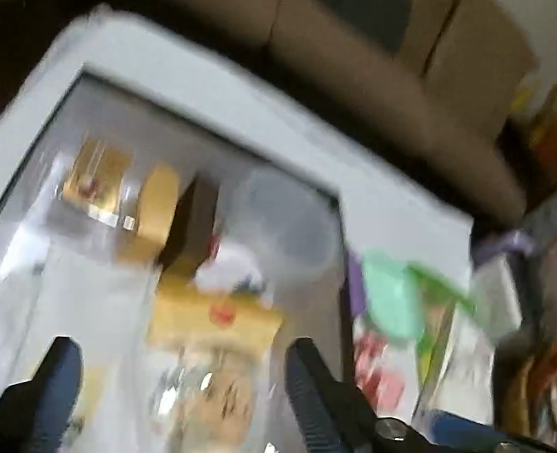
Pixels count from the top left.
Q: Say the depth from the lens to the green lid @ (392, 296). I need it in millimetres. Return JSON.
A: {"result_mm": 612}
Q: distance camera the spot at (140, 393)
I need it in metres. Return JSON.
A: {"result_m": 0.315}
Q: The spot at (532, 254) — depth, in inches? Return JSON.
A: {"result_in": 30.7}
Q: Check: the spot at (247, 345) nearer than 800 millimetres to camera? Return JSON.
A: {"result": true}
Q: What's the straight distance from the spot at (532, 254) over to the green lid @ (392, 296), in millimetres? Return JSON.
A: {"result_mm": 410}
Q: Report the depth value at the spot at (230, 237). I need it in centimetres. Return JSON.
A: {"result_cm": 38.5}
